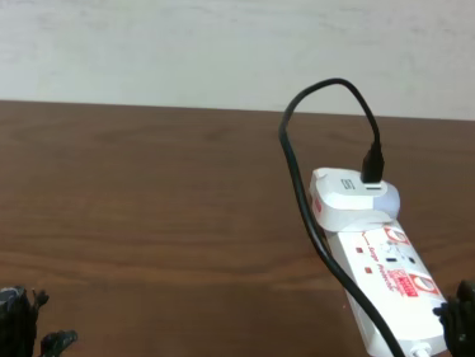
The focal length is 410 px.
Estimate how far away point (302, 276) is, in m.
0.33
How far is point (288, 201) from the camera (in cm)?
41.5
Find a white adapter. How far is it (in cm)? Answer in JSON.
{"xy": [354, 207], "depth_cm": 33.4}
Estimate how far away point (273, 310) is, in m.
0.30
